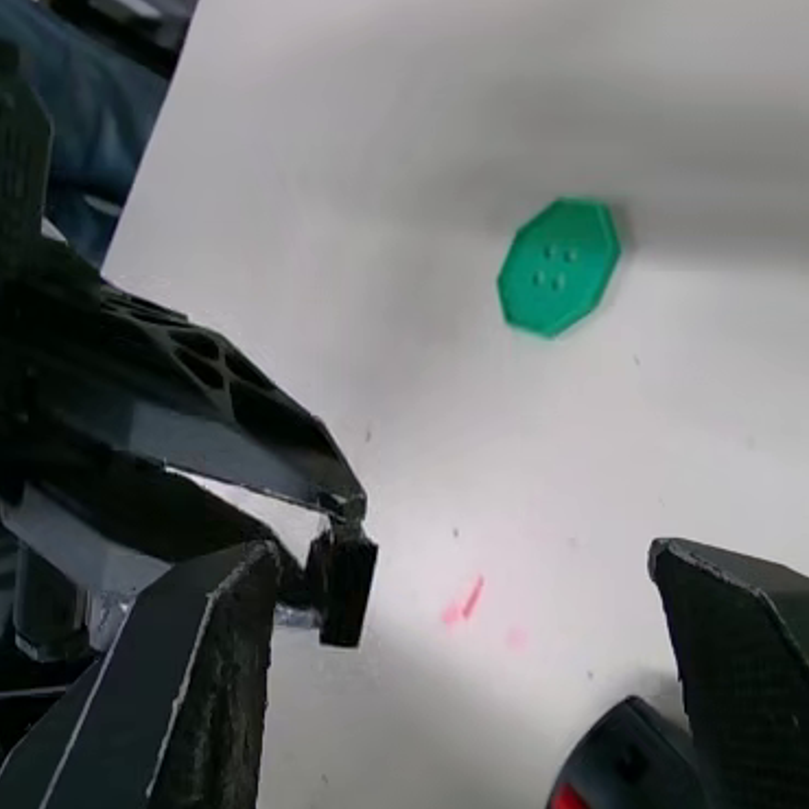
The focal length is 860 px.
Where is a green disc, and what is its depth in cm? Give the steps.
Location: (563, 256)
Opposite edges: (532, 331), (585, 199)
Size in the image = sqrt((585 - 532)**2 + (331 - 199)**2) = 142 px
Actual size ~ 4.3 cm
Depth = focal length * actual size / size in the image = 860 * 4.3 / 142 = 26.0 cm
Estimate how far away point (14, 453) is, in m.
0.143
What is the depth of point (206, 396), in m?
0.123
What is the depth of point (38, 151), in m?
0.139
